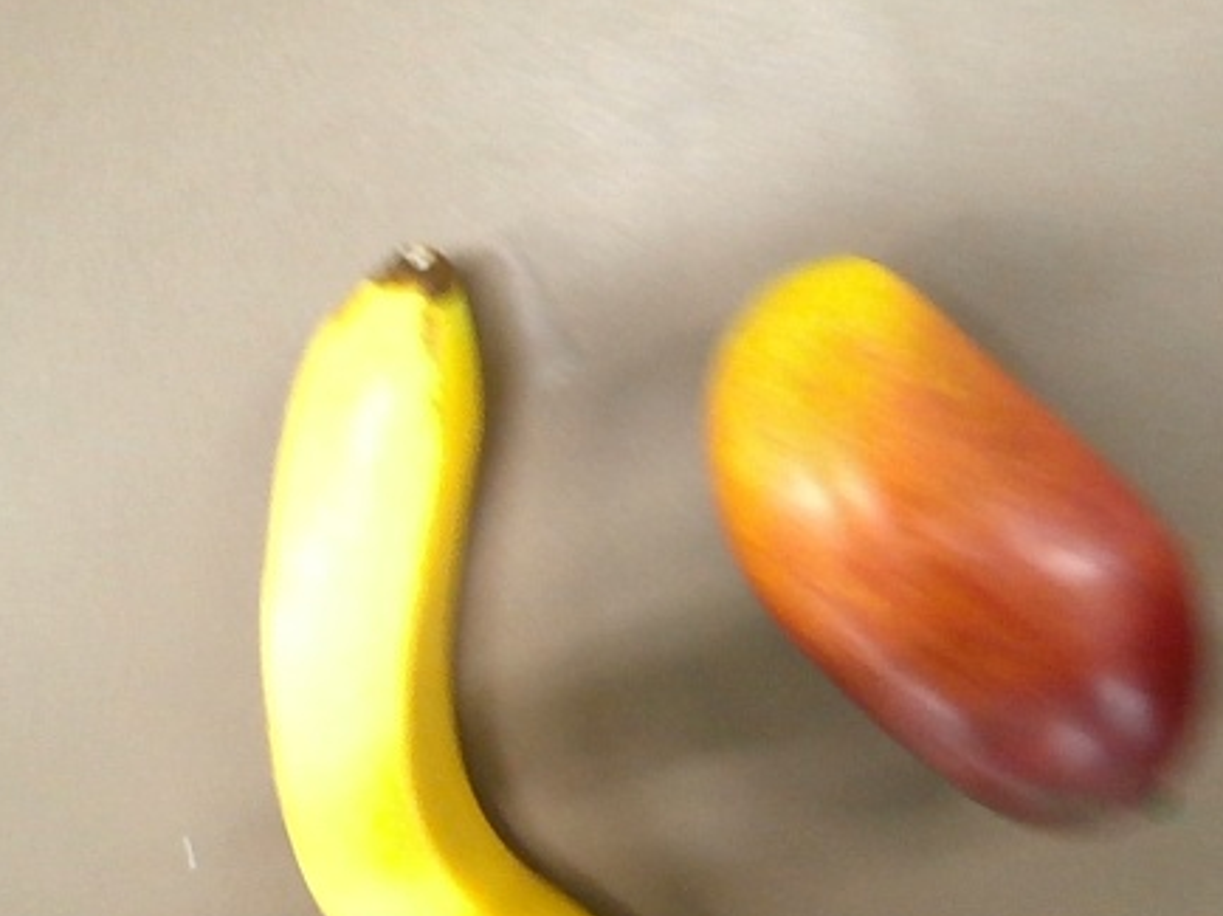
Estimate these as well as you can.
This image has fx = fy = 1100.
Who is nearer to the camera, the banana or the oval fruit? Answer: The oval fruit.
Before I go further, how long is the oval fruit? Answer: 11.2 centimeters.
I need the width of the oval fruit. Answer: 5.9 centimeters.
